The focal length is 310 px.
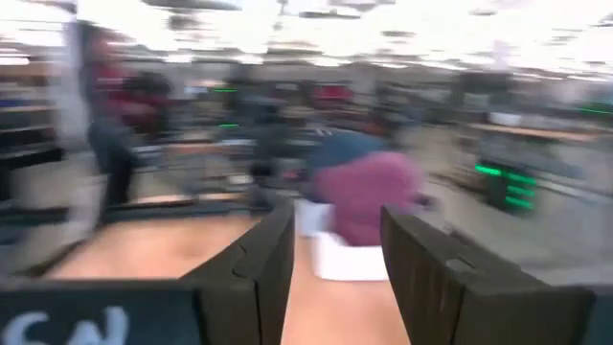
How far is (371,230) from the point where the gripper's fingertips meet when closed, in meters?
0.428

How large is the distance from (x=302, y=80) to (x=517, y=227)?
9.764 feet

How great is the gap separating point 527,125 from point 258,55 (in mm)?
3249

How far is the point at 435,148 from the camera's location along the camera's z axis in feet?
13.842

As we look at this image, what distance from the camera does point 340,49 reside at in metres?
4.079

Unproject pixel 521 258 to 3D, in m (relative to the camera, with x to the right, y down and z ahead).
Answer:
(1.570, 0.626, 2.231)

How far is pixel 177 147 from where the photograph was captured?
192.9 cm

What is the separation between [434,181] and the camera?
4.067 metres

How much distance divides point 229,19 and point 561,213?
161.81 inches

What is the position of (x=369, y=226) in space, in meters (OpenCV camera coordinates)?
(0.107, 0.091, 0.518)

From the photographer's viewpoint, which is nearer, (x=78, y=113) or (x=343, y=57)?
(x=78, y=113)

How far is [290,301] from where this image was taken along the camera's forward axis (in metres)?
0.431

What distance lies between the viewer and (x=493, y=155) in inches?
135.57

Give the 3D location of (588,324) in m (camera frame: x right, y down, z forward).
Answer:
(0.034, 0.018, 0.037)

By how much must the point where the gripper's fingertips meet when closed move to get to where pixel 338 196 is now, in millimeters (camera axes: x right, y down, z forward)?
(47, 24, 422)

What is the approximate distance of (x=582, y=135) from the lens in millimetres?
2776

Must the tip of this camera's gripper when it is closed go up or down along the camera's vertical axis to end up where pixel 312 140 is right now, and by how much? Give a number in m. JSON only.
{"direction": "up", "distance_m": 0.086}

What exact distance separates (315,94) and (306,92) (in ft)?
0.397

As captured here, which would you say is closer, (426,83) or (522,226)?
(522,226)

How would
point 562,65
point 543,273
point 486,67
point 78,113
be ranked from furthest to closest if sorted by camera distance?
point 486,67
point 562,65
point 543,273
point 78,113

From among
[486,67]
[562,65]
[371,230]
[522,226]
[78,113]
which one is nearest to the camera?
[371,230]

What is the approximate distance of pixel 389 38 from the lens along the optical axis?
13.119ft

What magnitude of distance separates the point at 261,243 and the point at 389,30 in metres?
4.441

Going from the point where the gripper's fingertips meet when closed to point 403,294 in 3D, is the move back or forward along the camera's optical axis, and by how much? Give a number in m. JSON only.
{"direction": "back", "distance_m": 0.023}

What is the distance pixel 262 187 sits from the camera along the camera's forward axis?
73.4 cm

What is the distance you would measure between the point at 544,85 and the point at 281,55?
9.940ft

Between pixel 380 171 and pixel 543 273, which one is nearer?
pixel 380 171
